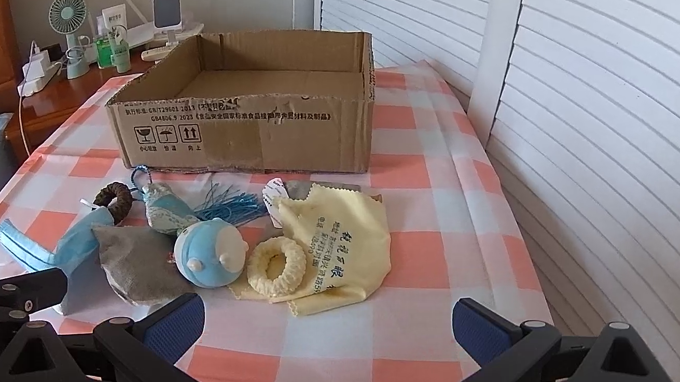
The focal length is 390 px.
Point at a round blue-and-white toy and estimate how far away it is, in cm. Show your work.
Position in the image: (211, 250)
Edge pixels: (192, 225), (230, 282)
Apparent span = √((230 − 192)² + (282 − 225)²) = 69 px
Real span ≈ 4.6 cm
Depth = focal length × real span ÷ apparent span = 390 × 4.6 ÷ 69 = 26.0 cm
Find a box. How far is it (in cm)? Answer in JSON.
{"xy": [240, 100], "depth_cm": 31.4}
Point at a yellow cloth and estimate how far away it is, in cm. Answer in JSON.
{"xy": [341, 229], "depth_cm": 29.3}
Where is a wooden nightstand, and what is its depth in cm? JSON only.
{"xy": [58, 100], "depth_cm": 66.0}
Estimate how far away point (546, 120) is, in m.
0.373
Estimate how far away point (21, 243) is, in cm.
21.8
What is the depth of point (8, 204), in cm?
32.4
